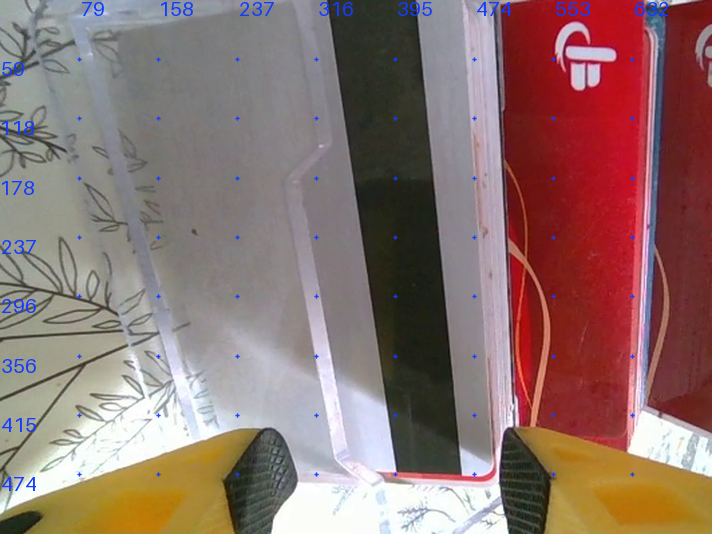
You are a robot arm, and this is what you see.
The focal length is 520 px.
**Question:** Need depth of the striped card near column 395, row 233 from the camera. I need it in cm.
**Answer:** 8.3

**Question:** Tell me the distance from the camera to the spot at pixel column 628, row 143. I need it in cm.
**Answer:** 8.4

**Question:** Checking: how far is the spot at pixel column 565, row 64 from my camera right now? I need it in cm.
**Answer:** 8.3

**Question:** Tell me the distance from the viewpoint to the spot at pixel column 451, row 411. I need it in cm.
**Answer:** 9.4

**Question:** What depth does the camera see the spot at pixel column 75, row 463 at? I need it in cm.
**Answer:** 9.8

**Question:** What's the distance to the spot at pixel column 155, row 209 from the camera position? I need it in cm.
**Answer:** 10.0

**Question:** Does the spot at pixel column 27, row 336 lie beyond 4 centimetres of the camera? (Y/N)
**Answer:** Y

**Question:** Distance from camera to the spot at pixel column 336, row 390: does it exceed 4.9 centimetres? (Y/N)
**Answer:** Y

